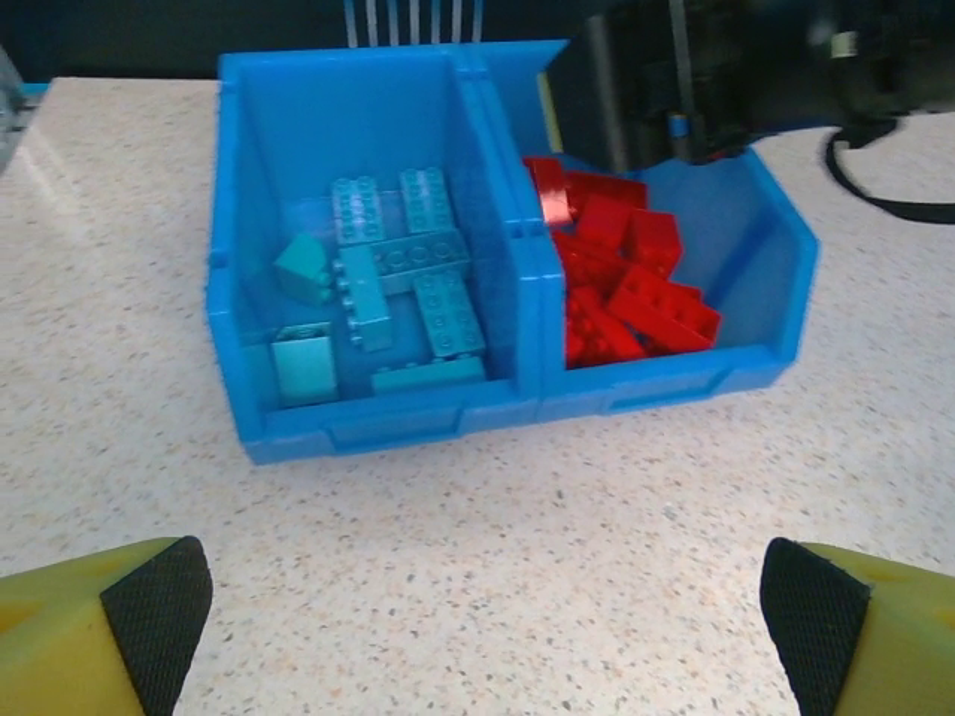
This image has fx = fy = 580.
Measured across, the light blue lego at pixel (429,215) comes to 30 mm.
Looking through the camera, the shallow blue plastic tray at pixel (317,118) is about 388 mm away.
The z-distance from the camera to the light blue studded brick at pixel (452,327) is 364 mm.
